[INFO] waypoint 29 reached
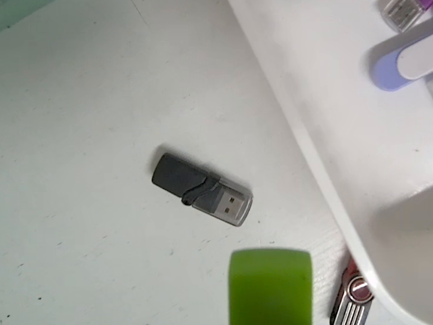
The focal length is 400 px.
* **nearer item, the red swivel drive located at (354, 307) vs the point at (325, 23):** the point at (325, 23)
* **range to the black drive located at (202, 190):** 21.6 centimeters
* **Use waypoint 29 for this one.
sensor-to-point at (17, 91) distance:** 22.5 centimeters
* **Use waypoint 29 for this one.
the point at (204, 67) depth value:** 20.8 centimeters
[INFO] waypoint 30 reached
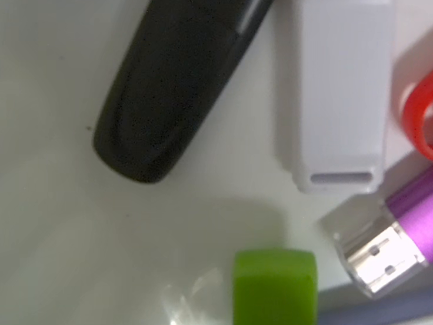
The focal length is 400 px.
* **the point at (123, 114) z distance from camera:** 8.1 centimeters
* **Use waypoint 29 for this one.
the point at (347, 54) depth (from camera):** 19.3 centimeters
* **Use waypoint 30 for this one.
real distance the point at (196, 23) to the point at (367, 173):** 4.6 centimeters
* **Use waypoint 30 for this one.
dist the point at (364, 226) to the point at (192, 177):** 4.3 centimeters
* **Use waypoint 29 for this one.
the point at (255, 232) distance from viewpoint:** 22.6 centimeters
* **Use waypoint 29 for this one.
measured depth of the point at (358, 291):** 21.7 centimeters
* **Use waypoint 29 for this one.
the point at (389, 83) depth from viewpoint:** 18.8 centimeters
